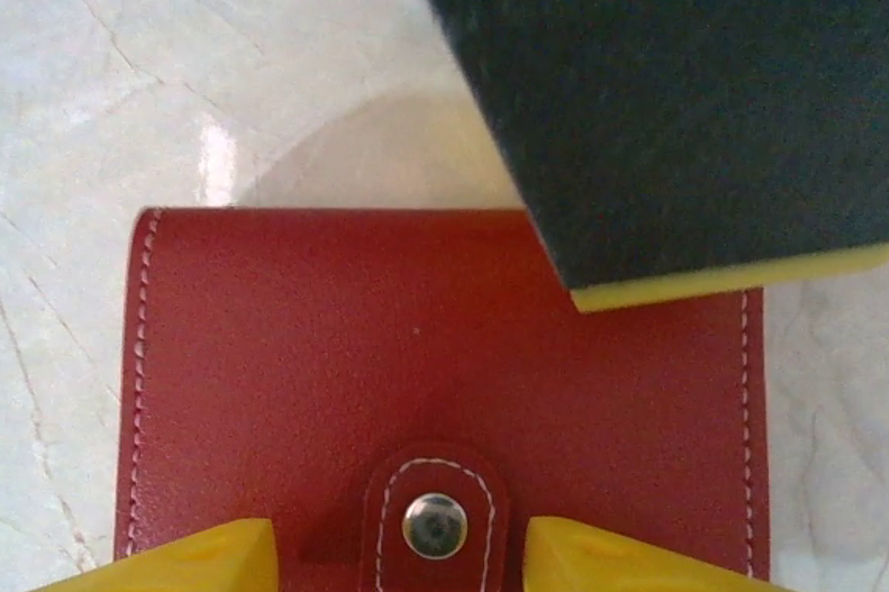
The card holder at pixel (319, 350) sits 0.03 m from the gripper's fingertips.
